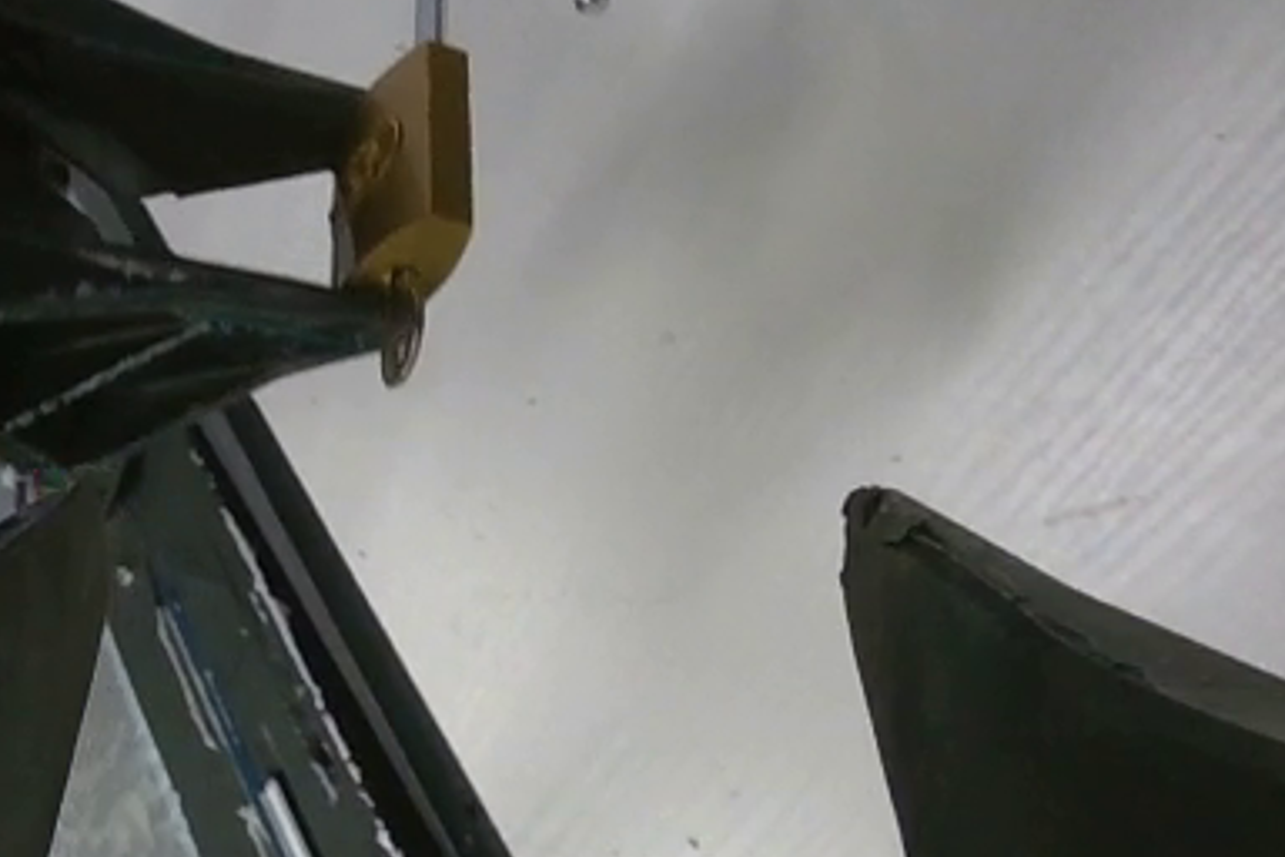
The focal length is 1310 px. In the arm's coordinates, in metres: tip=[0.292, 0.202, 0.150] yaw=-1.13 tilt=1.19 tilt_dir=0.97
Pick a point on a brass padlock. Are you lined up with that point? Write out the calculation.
Brass padlock: at (403, 192)
Going straight down, the gripper lands at: (1081, 479)
Gap right in the image ≈ -0.071 m
Gap up in the image ≈ 0.051 m
Image right, in the arm's axes = (cos(yaw), sin(yaw)) = (cos(-1.13), sin(-1.13)) = (0.427, -0.904)
Image up, in the arm's axes = (-sin(yaw), cos(yaw)) = (0.904, 0.427)
Move = gap right * image right + gap up * image up = -0.071 * (0.427, -0.904) + 0.051 * (0.904, 0.427) = (0.016, 0.086) m
Target = tip + move = (0.292, 0.202) + (0.016, 0.086) = (0.308, 0.288) m
Distance to move = sqrt(0.016^2 + 0.086^2) = 0.087 m
Lined up (within 0.02 m)? 0.087 >= 0.02, so no
